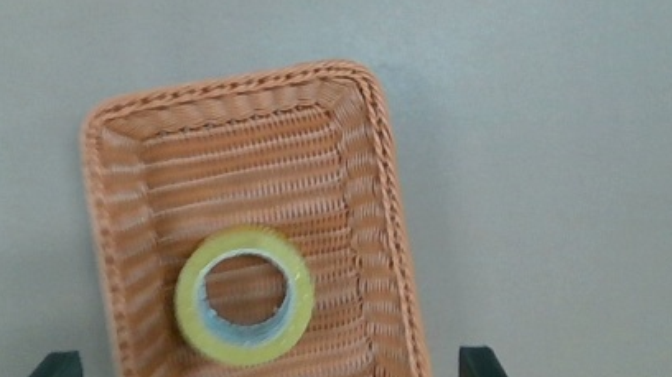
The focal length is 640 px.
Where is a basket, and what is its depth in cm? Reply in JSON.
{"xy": [285, 150], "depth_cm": 56.4}
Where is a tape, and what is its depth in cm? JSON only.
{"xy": [238, 346], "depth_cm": 53.3}
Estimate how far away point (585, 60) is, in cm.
58.5
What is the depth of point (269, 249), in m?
0.534
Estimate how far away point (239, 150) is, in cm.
56.2
